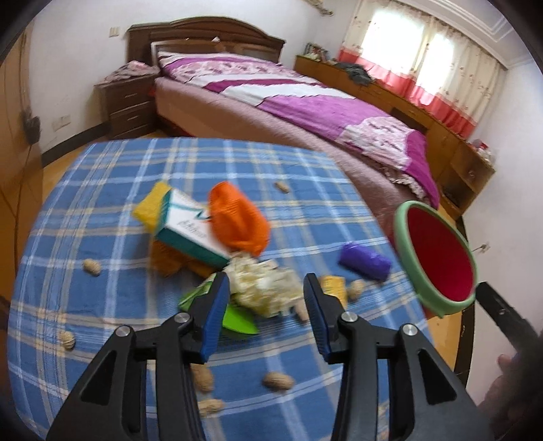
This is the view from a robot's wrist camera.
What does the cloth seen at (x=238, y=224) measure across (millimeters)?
47 millimetres
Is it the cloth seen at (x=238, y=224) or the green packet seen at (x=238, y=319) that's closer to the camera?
the green packet
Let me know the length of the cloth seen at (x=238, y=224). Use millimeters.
80 millimetres
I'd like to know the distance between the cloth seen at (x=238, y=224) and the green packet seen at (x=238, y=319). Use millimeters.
85 millimetres
